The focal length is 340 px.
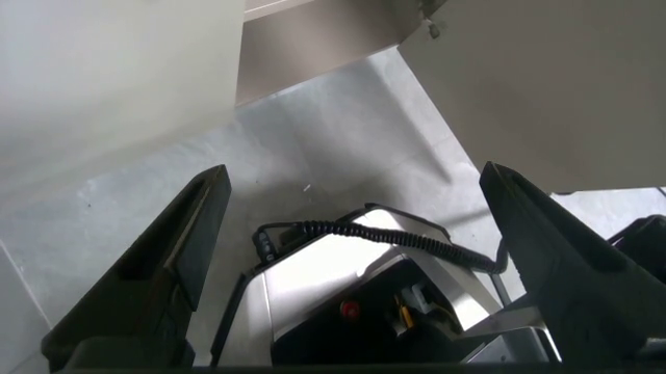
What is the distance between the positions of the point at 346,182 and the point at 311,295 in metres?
0.32

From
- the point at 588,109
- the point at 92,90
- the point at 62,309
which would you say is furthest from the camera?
the point at 62,309

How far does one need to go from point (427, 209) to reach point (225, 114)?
1.725 ft

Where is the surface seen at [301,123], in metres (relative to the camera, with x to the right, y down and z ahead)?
(-0.069, -0.145, 0.729)

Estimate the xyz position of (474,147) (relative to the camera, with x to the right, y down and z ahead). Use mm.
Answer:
(288, -89, 692)

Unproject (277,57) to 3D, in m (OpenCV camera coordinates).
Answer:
(-0.097, -0.232, 0.588)

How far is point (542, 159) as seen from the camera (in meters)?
0.58

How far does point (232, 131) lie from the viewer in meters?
0.69

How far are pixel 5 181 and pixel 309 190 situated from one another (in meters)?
0.50

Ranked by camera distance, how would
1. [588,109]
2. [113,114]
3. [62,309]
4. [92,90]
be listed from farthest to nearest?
[62,309] > [588,109] > [113,114] > [92,90]

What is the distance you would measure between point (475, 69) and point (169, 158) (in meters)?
0.58

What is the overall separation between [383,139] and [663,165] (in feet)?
1.58

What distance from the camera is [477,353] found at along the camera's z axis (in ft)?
1.20

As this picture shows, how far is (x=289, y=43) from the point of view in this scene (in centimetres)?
59.5

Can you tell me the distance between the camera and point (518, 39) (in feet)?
1.57

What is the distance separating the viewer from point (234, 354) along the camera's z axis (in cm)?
46.5

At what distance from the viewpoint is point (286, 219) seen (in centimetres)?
72.4

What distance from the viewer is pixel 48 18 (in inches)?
6.30

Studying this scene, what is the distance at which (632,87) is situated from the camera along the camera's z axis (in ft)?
1.33

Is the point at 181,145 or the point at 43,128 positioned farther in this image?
the point at 181,145

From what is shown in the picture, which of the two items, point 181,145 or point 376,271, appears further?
point 181,145

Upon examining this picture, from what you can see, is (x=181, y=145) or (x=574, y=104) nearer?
(x=574, y=104)

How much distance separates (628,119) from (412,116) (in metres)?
0.44
